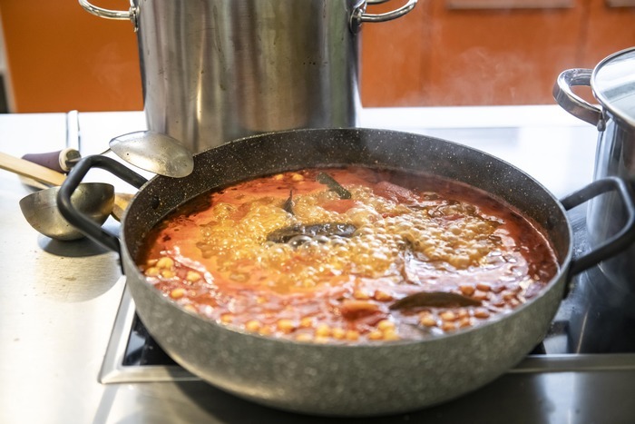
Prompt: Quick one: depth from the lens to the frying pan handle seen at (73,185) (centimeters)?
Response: Approx. 76.1 cm.

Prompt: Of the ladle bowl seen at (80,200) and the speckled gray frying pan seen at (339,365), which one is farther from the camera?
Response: The ladle bowl.

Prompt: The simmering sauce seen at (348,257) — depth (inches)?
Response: Approx. 32.0 in.

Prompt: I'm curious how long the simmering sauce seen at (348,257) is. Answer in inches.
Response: Approx. 13.3 in.

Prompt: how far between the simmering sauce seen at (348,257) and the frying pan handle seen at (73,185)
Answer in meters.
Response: Approx. 0.224 m.

